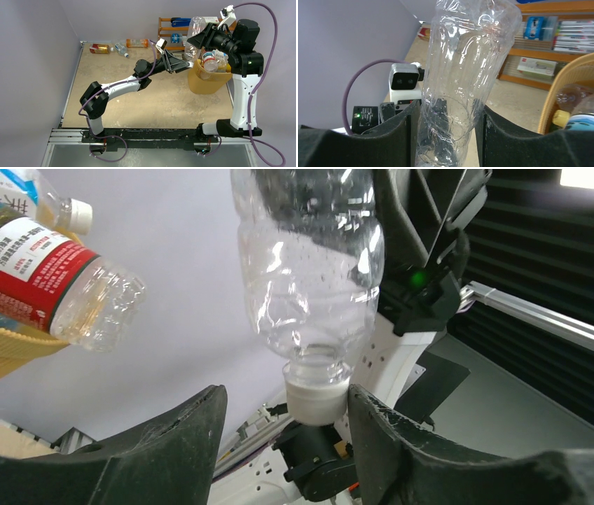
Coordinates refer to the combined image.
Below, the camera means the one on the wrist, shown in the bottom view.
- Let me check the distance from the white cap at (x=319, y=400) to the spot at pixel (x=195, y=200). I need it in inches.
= 19.3
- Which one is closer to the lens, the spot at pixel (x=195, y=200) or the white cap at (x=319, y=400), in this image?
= white cap at (x=319, y=400)
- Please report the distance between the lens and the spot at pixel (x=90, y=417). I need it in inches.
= 23.2
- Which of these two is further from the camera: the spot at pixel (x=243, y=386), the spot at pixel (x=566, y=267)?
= spot at pixel (x=566, y=267)
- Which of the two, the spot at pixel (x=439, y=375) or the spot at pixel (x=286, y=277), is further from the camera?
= spot at pixel (x=439, y=375)
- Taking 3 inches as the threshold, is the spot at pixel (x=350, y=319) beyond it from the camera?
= yes
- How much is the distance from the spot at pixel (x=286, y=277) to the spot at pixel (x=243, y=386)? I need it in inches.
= 26.2
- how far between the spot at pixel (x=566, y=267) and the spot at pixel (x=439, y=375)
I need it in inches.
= 69.1
